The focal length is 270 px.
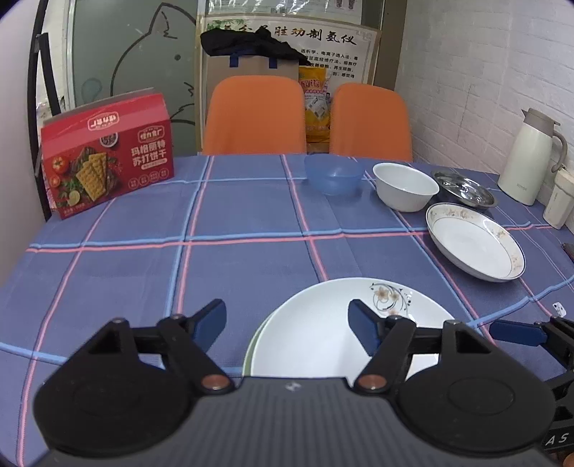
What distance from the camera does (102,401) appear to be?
4.2 cm

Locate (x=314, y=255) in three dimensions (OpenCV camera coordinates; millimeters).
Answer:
(20, 19, 301)

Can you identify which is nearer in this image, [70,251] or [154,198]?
[70,251]

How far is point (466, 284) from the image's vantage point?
0.278 metres

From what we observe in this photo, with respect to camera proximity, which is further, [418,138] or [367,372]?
[418,138]

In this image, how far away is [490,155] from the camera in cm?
71.7

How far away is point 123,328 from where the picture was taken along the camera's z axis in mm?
79

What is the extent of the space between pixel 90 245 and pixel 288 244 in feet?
0.857

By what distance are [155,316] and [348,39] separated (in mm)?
1459

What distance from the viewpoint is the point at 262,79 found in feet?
2.672

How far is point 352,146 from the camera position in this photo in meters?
0.967

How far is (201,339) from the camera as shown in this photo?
0.104 meters

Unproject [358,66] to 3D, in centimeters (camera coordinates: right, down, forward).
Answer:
(33.1, -92.5, 119.6)

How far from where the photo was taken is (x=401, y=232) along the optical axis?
1.162ft

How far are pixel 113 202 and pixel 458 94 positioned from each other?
3.836 ft

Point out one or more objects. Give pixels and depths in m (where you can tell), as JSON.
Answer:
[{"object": "green-edged plate", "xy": [248, 359]}, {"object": "desk", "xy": [144, 269], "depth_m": 0.253}, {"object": "rimmed dish", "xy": [474, 244], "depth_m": 0.341}, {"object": "flowered white plate", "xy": [323, 331], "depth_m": 0.195}]

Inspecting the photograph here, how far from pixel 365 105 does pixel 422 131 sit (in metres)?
0.375

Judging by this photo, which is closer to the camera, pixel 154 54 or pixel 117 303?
pixel 117 303
